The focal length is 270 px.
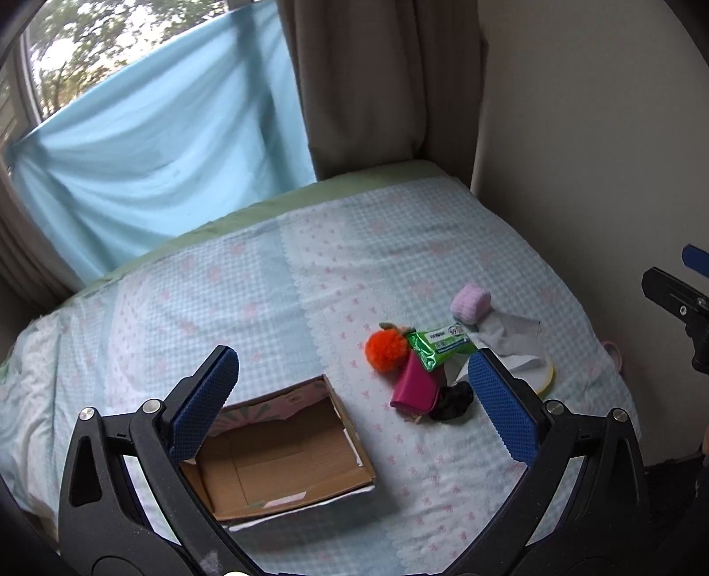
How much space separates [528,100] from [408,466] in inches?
34.72

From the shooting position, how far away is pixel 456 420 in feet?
1.237

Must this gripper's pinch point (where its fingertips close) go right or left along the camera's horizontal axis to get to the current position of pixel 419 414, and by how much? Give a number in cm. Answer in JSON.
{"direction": "right", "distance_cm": 10.3}

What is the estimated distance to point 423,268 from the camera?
1.877 ft

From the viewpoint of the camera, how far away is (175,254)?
68.2 centimetres

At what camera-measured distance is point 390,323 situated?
1.518 feet

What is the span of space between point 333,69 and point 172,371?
0.839 m

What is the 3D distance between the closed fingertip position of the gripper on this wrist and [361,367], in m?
0.358

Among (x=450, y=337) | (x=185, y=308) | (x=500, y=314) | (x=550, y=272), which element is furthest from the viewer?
(x=185, y=308)

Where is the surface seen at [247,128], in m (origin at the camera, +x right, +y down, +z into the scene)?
(-0.376, -0.496, 0.805)

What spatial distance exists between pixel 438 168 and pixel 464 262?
1.363 feet

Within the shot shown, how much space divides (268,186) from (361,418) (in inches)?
35.77

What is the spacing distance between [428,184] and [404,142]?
17.4 cm

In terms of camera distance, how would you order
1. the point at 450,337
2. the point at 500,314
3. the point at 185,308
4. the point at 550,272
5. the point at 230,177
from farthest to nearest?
1. the point at 230,177
2. the point at 185,308
3. the point at 550,272
4. the point at 500,314
5. the point at 450,337

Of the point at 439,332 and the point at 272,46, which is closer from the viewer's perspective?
the point at 439,332

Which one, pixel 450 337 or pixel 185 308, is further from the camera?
pixel 185 308

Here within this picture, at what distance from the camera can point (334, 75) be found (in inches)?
23.43

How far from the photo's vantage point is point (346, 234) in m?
0.657

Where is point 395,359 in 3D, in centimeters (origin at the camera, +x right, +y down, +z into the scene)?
(6.4, 13.9, 41.3)

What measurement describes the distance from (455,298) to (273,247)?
44.4 centimetres

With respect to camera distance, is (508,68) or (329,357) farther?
(508,68)

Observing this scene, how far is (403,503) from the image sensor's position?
0.984ft

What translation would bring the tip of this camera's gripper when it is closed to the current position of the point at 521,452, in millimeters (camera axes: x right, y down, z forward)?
(55, 25, -68)

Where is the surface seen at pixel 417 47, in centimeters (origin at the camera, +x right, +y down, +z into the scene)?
(17.7, -63.5, 56.6)

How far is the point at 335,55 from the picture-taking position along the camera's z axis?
55.0cm

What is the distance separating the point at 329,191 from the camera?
2.563 feet

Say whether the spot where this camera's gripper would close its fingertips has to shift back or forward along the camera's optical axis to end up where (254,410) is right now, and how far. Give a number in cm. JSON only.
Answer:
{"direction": "forward", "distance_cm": 22.8}
